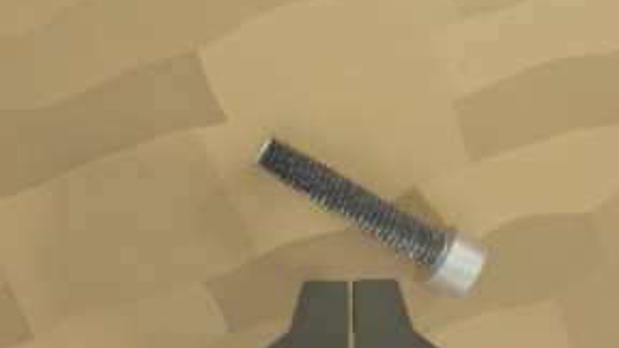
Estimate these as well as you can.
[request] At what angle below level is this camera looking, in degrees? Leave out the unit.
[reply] 75
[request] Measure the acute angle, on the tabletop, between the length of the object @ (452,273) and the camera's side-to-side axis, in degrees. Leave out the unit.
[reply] 31
